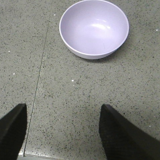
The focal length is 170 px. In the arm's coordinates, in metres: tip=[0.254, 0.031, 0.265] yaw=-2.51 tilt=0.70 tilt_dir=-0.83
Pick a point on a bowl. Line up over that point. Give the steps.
Bowl: pixel (94, 28)
Where the gripper would land: (72, 125)
Offset right in the picture ≈ 0.050 m
Offset up in the picture ≈ 0.212 m
Picture right, in the arm's axes = (cos(yaw), sin(yaw)) = (cos(-2.51), sin(-2.51)) = (-0.807, -0.590)
Picture up, in the arm's axes = (-sin(yaw), cos(yaw)) = (0.590, -0.807)
Move = offset right × picture right + offset up × picture up = 0.050 × (-0.807, -0.590) + 0.212 × (0.590, -0.807) = (0.085, -0.201) m
New position = tip + move = (0.254, 0.031) + (0.085, -0.201) = (0.339, -0.170) m
Length of the move = √(0.085² + (-0.201)²) = 0.218 m
Lined up already (within 0.02 m)? 0.218 ≥ 0.02, so no
